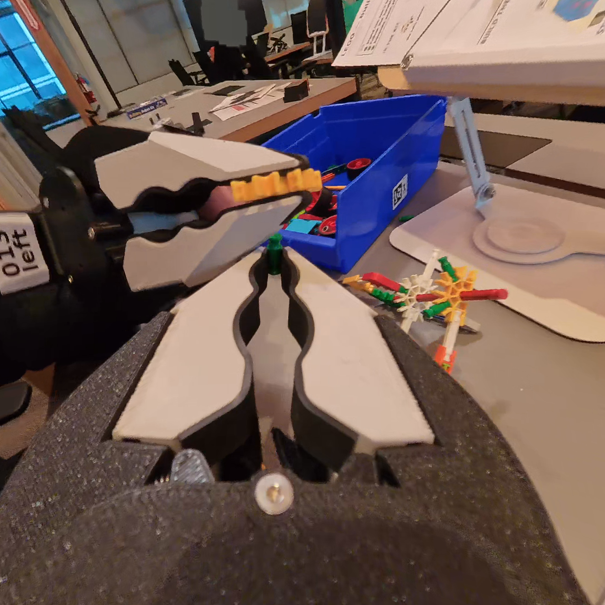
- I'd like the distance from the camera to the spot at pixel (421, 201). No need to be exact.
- around 45 cm
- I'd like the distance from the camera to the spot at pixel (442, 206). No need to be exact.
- around 42 cm
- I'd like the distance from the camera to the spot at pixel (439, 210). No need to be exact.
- around 42 cm
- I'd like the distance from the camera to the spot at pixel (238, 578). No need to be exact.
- around 4 cm
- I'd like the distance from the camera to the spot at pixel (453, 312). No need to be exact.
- around 22 cm
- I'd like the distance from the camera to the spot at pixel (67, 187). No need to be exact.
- around 15 cm
